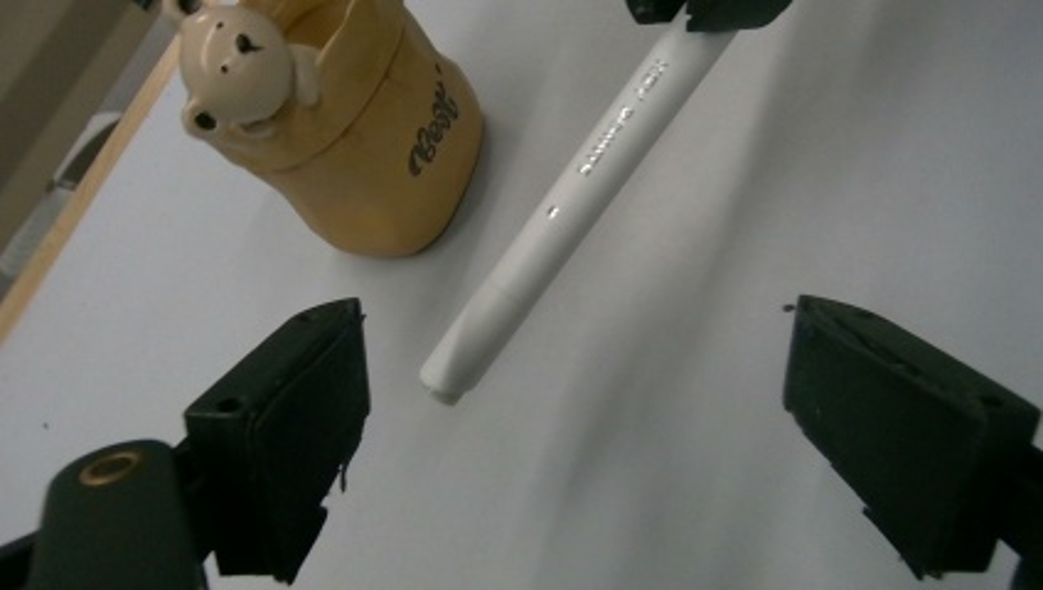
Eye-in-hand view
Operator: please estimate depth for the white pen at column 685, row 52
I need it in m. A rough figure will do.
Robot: 0.11 m
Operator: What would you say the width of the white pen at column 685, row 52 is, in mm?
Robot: 11 mm
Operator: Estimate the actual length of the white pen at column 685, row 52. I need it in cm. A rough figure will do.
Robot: 9 cm
